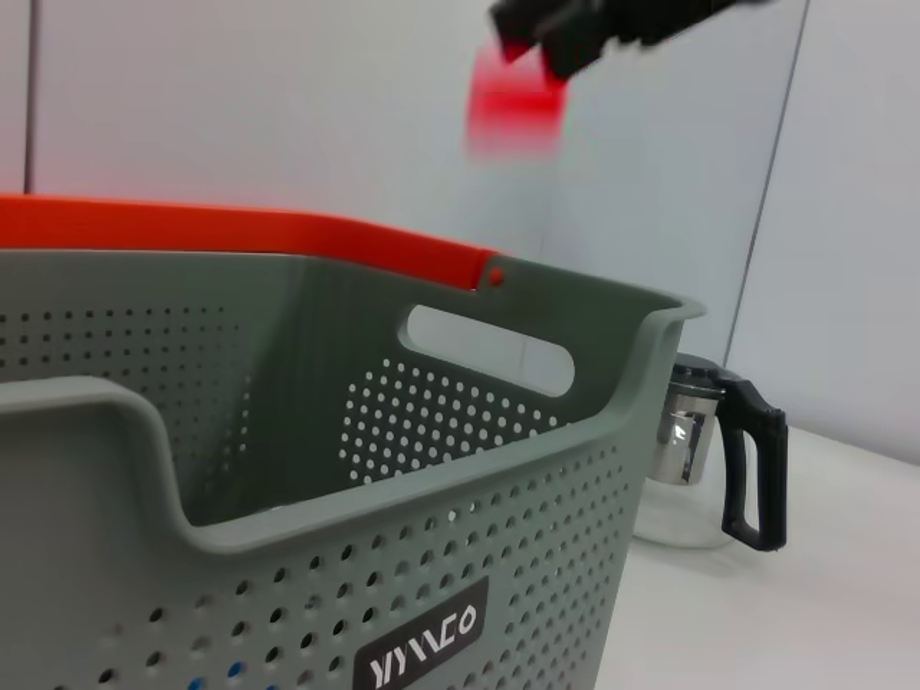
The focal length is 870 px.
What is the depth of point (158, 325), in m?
0.445
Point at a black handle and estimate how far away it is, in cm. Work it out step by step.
Location: (742, 413)
Opposite edges: (749, 381), (759, 549)
Apparent span = √((759 - 749)² + (549 - 381)²) = 168 px
Actual span ≈ 10.9 cm
Distance = focal length · actual span / apparent span = 870 · 10.9 / 168 = 56.4 cm
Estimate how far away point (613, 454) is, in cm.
33.4
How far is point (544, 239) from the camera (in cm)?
69.2
